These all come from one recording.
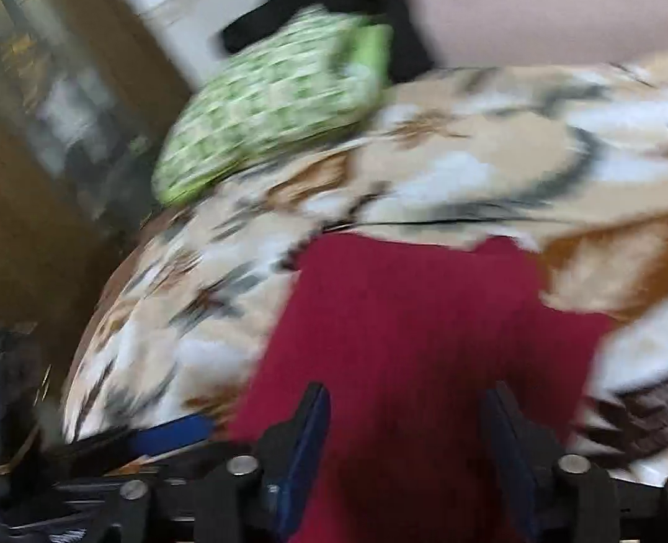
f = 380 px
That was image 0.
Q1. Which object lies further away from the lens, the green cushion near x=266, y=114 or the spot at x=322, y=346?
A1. green cushion near x=266, y=114

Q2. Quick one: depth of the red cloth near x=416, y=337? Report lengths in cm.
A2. 19.3

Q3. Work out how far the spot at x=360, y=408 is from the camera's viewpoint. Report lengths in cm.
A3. 18.8

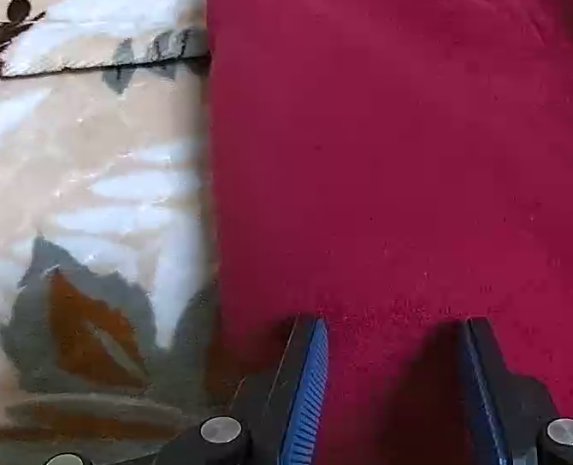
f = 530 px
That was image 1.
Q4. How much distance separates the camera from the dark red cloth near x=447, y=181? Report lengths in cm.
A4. 13.4

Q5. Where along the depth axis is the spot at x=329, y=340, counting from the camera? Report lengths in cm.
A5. 11.6

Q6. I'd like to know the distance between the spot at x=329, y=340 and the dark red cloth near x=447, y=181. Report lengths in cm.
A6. 5.4

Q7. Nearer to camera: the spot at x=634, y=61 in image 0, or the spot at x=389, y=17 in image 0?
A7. spot at x=634, y=61 in image 0

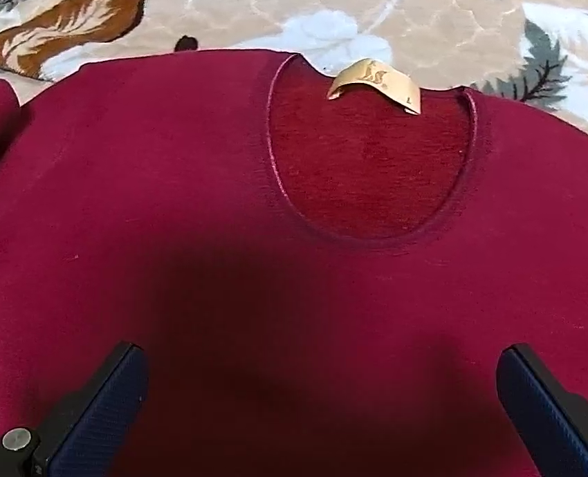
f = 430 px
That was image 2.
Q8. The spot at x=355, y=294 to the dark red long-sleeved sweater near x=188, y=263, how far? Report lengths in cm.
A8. 6.5

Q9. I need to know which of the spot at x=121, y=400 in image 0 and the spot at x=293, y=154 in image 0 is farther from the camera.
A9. spot at x=293, y=154 in image 0

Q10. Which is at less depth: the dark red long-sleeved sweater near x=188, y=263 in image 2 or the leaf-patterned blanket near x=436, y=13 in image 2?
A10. dark red long-sleeved sweater

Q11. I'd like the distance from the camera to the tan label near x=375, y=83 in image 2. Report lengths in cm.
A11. 18.4

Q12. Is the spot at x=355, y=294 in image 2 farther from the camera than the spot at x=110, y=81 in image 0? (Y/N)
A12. N.

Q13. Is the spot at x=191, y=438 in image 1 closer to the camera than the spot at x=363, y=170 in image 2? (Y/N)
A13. Y.

